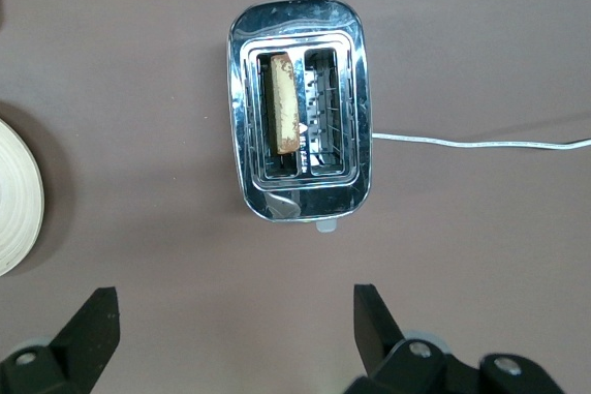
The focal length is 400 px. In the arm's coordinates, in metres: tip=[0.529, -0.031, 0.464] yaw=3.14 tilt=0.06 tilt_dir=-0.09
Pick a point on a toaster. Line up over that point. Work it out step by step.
Toaster: at (300, 199)
Where the gripper would land: (267, 171)
Gap right in the image ≈ 0.037 m
Gap up in the image ≈ -0.031 m
Image right, in the arm's axes = (cos(yaw), sin(yaw)) = (cos(3.14), sin(3.14)) = (-1.000, 0.002)
Image up, in the arm's axes = (-sin(yaw), cos(yaw)) = (-0.002, -1.000)
Move = gap right × image right + gap up × image up = 0.037 × (-1.000, 0.002) + (-0.031) × (-0.002, -1.000) = (-0.037, 0.031) m
New position = tip + move = (0.529, -0.031) + (-0.037, 0.031) = (0.492, 0.000) m
Length of the move = √((-0.037)² + 0.031²) = 0.048 m
Lined up already (within 0.02 m)? 0.048 ≥ 0.02, so no
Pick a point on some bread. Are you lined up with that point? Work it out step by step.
Bread: at (283, 103)
Where the gripper would land: (267, 171)
Gap right in the image ≈ 0.019 m
Gap up in the image ≈ 0.076 m
Image right, in the arm's axes = (cos(yaw), sin(yaw)) = (cos(3.14), sin(3.14)) = (-1.000, 0.002)
Image up, in the arm's axes = (-sin(yaw), cos(yaw)) = (-0.002, -1.000)
Move = gap right × image right + gap up × image up = 0.019 × (-1.000, 0.002) + 0.076 × (-0.002, -1.000) = (-0.019, -0.076) m
New position = tip + move = (0.529, -0.031) + (-0.019, -0.076) = (0.510, -0.107) m
Length of the move = √((-0.019)² + (-0.076)²) = 0.078 m
Lined up (within 0.02 m)? 0.078 ≥ 0.02, so no
